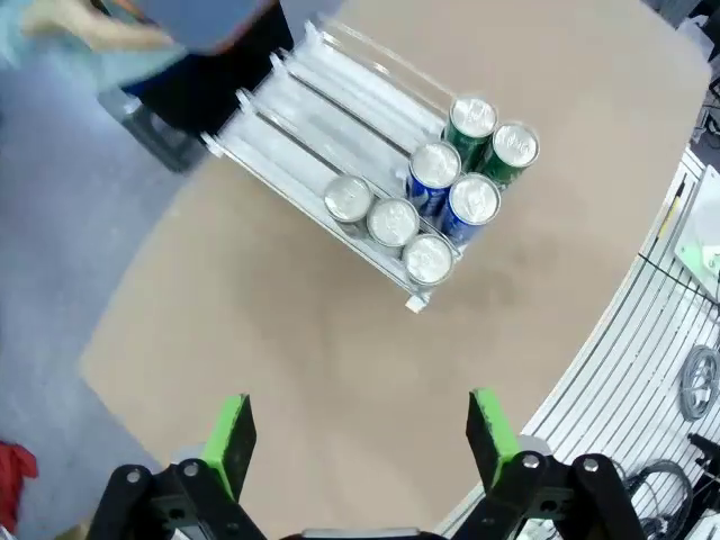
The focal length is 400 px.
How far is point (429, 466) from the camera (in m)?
0.512
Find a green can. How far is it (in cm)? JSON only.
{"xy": [474, 117], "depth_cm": 39.1}
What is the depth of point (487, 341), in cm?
51.7
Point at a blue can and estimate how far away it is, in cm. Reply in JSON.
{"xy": [435, 163], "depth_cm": 39.2}
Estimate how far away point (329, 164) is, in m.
0.544
